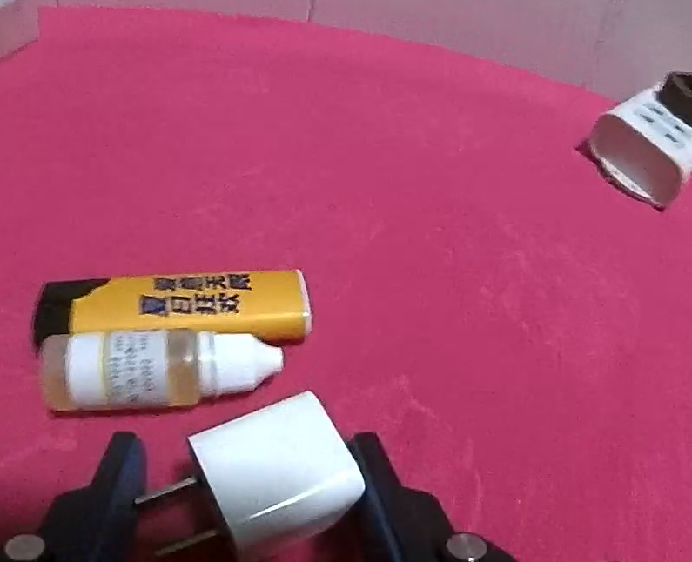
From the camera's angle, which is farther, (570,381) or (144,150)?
(144,150)

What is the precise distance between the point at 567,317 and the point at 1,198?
0.717 ft

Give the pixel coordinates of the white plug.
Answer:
(281, 488)

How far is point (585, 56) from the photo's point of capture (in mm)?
314

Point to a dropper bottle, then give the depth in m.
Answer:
[155,375], 0.121 m

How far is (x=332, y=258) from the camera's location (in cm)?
18.0

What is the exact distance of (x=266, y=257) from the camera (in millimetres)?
176

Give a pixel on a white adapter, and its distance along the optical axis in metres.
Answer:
(651, 144), 0.231 metres

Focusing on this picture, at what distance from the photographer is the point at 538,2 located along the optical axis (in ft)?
0.973

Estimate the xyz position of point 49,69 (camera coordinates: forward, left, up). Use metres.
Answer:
(0.253, 0.162, 0.124)

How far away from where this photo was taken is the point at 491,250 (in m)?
0.196

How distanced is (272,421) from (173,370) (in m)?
0.033

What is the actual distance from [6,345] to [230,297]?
71 mm

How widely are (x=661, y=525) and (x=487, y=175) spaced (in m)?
0.158

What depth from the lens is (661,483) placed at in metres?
0.140

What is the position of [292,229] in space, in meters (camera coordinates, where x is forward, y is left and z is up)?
(0.187, 0.018, 0.018)

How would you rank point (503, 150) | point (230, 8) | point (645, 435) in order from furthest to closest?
point (230, 8)
point (503, 150)
point (645, 435)

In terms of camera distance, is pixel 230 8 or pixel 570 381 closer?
pixel 570 381

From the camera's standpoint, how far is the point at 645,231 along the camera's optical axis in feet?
0.740

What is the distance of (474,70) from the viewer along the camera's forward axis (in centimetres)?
31.0
